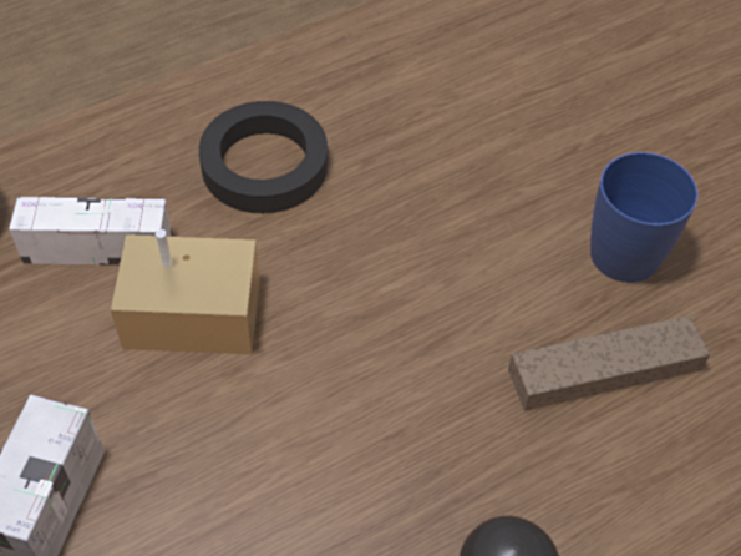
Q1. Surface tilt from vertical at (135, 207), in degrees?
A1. 90

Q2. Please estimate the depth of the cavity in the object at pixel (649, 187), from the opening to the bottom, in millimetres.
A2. 79

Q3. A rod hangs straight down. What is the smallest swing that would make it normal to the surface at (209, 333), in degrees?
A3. 90

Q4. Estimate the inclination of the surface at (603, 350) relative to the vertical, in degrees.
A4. 90

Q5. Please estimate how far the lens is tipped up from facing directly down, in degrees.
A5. 36

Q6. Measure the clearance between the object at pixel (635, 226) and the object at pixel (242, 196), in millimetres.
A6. 230

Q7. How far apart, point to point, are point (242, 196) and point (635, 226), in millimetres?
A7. 321

